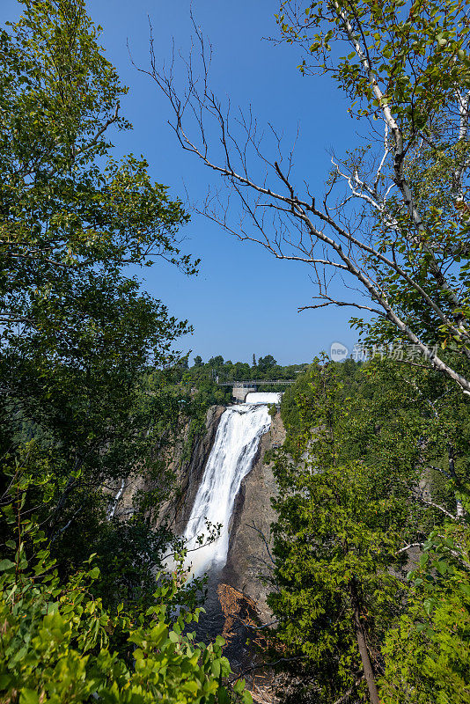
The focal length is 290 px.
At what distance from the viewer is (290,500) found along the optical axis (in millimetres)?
6785

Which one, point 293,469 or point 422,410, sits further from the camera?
point 422,410

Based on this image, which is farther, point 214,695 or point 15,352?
point 15,352

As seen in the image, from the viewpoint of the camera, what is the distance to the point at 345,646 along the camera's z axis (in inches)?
249

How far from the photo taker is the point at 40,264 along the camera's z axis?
524 centimetres

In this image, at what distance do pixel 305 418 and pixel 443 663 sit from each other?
4.83 meters

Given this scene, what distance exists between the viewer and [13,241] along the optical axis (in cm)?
418

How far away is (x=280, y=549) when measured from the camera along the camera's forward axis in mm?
6766

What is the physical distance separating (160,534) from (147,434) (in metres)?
2.55

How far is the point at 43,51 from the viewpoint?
525 cm

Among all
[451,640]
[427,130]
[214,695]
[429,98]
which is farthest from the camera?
[427,130]

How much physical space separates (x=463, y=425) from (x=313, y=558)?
11836 millimetres

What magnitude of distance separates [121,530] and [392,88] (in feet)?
30.9

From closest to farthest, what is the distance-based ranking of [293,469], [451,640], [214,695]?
[214,695] → [451,640] → [293,469]

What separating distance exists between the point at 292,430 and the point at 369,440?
7.54 m

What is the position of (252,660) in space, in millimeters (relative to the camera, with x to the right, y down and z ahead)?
(774, 13910, 12953)

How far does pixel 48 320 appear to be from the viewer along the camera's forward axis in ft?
15.6

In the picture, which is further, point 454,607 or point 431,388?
point 431,388

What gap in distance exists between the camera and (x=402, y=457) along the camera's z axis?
35.1 ft

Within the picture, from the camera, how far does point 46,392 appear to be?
5020 millimetres

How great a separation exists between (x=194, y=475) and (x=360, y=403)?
26091 millimetres

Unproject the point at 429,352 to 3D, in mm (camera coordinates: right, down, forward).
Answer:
(2488, 6, 3666)

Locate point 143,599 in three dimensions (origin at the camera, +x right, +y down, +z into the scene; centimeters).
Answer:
(-135, 367, 425)
